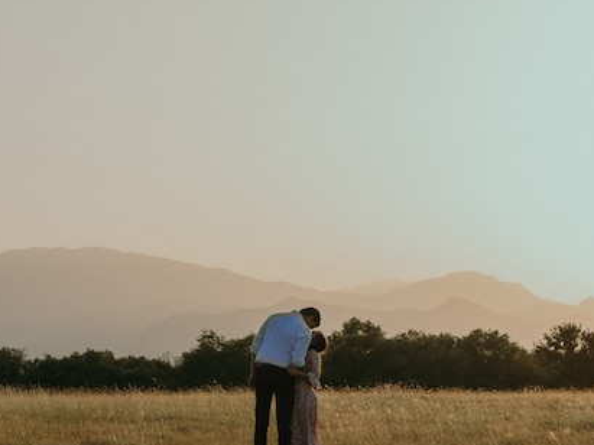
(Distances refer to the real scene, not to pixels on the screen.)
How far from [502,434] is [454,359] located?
1457 inches

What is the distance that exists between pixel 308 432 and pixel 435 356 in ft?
140

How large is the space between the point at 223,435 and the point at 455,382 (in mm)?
37039

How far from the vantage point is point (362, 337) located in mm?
57868

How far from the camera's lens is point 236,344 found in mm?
58308

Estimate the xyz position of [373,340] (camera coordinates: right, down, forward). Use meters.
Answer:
(4.31, 6.63, 57.98)

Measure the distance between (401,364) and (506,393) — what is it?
18.9 m

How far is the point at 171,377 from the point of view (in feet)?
185

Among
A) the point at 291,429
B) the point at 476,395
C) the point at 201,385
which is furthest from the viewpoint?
the point at 201,385

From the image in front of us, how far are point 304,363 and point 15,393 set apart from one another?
1946 cm

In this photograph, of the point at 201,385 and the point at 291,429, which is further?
the point at 201,385

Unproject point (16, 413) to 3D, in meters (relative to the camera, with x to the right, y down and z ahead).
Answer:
(-6.24, 4.26, 22.94)

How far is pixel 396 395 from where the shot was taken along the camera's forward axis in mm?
32668

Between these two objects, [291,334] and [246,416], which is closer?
[291,334]

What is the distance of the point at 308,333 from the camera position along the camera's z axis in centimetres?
1497

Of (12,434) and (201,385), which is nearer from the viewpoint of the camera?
(12,434)

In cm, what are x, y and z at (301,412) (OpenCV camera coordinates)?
(6, 280, 1513)

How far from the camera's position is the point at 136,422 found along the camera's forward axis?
21846mm

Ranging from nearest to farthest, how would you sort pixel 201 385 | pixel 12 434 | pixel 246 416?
pixel 12 434
pixel 246 416
pixel 201 385

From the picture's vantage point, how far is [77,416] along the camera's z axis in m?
22.7

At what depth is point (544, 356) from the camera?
5731cm

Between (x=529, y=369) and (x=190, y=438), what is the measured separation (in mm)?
38837

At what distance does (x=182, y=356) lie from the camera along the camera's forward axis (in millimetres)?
57781
